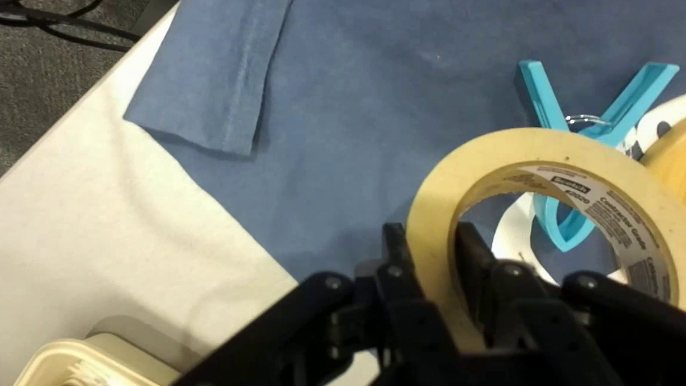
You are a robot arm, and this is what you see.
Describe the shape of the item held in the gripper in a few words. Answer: A round, hollow ring
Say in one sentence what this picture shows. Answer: A black robotic gripper holds a roll of masking tape above a table with a blue cloth, a turquoise clip and a cream-coloured container on it.
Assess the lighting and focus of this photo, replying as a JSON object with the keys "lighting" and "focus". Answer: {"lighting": "adequate indoor lighting with soft shadows", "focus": "slightly soft"}
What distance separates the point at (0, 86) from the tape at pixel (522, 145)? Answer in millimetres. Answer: 1207 millimetres
